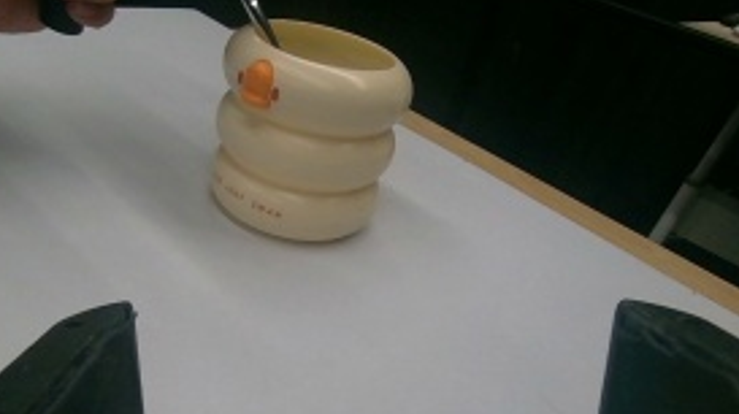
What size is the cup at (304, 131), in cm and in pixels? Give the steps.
Physical size ≈ 9.7 cm
Opposite edges: (218, 114), (393, 149)
Size in pixels = √((393 - 218)² + (149 - 114)²) = 178 px
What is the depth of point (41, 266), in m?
0.274
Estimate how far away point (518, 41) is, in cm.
156.9
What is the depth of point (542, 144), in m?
1.684
